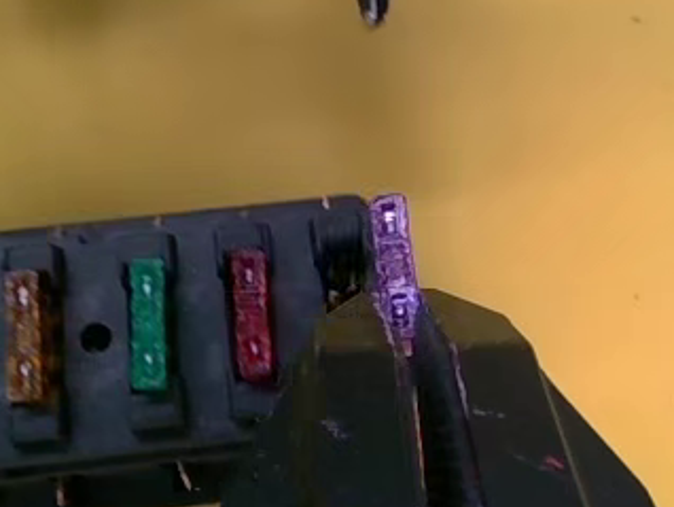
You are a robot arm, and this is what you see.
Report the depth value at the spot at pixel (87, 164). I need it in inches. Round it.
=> 6 in
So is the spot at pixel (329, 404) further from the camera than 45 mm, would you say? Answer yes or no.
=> yes
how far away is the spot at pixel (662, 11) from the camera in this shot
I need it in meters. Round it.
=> 0.18 m
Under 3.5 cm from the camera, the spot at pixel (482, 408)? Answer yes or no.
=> no
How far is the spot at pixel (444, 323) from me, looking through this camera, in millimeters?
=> 86 mm
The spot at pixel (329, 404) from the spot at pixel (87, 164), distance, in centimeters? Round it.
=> 11 cm
